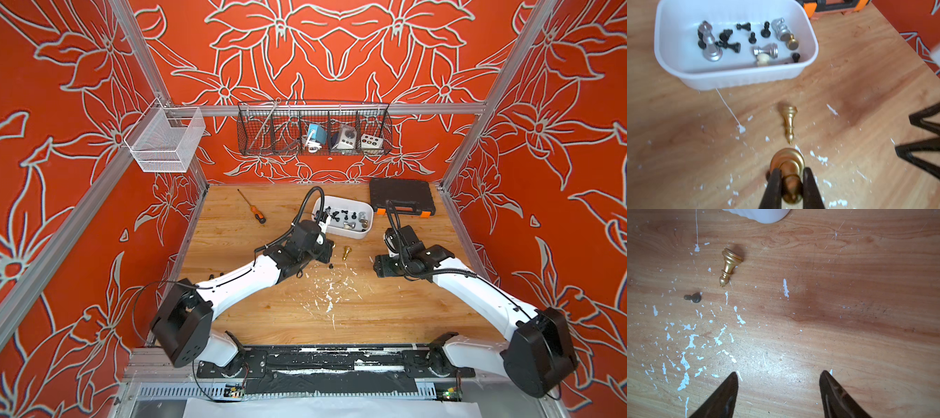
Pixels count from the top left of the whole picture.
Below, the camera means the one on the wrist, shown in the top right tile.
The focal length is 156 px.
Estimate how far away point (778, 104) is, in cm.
28.7
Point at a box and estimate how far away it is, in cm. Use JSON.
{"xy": [735, 78], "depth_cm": 24.1}
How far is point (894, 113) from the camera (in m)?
0.353
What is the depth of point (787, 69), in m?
0.259
